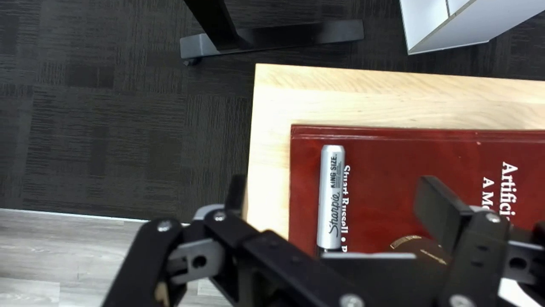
For the Sharpie marker at (331, 196) versus point (463, 247), the deeper object is the Sharpie marker at (331, 196).
The 3D distance between the Sharpie marker at (331, 196) and point (123, 78) comes to 117 cm.
The Artificial Intelligence hardcover at (391, 179) appears at a camera distance of 29 cm.
